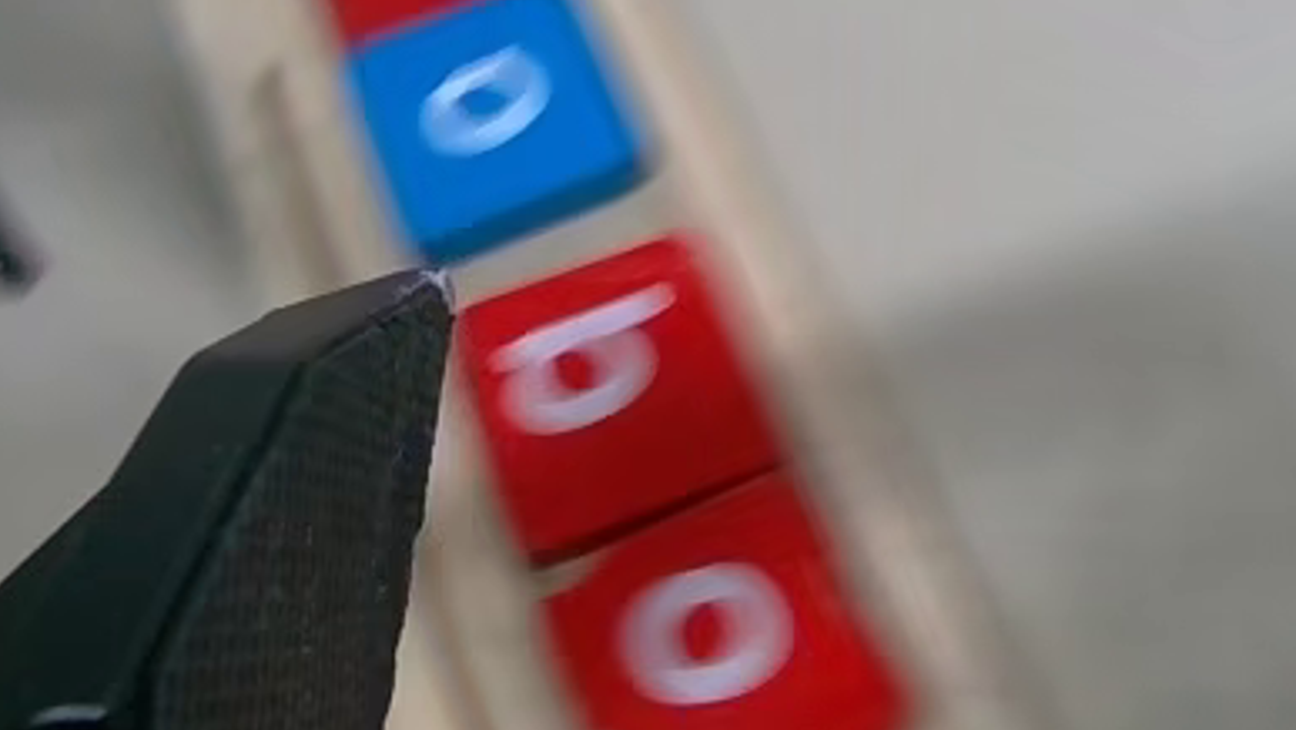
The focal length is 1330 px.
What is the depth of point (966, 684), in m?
0.139
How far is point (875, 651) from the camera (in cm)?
13.6
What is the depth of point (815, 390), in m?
0.155
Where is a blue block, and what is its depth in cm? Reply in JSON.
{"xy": [493, 115], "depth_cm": 16.6}
